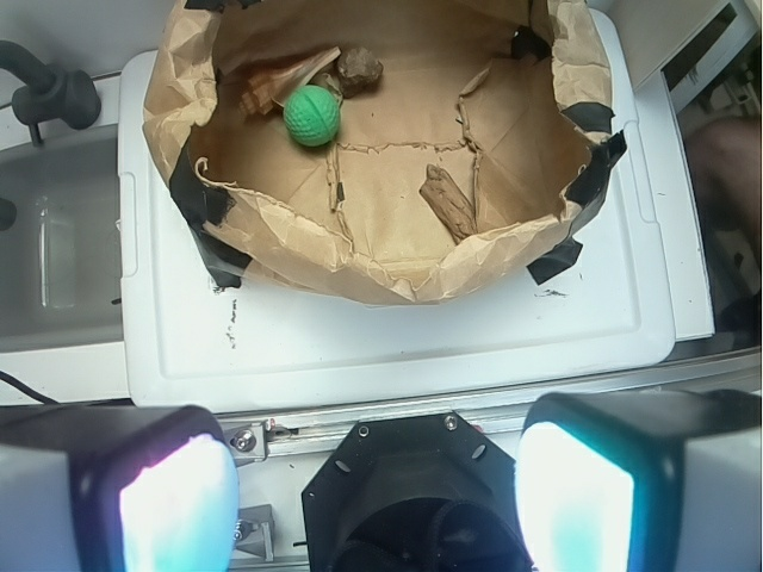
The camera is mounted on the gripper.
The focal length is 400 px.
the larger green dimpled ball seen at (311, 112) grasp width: 3.8 centimeters.
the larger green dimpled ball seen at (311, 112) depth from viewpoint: 26.2 centimeters.
